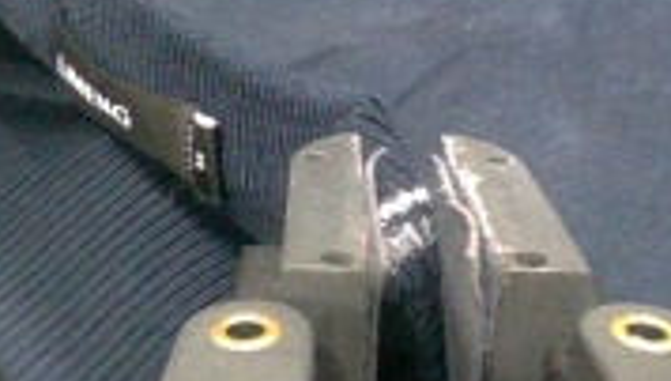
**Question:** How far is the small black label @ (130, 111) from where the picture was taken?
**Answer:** 17.2 cm

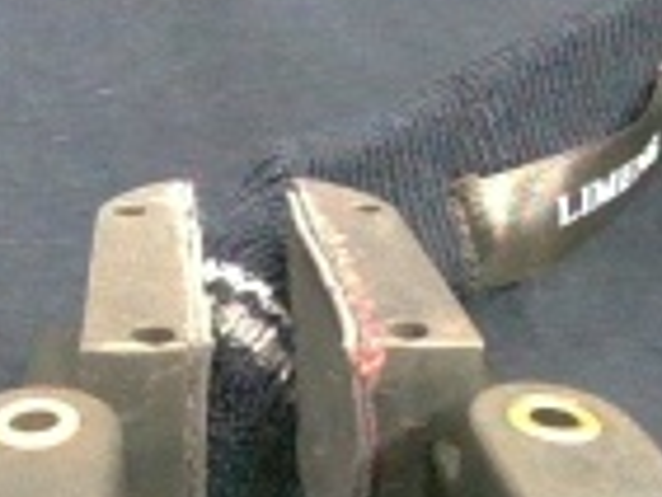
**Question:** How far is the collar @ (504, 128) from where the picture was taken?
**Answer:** 17.0 cm

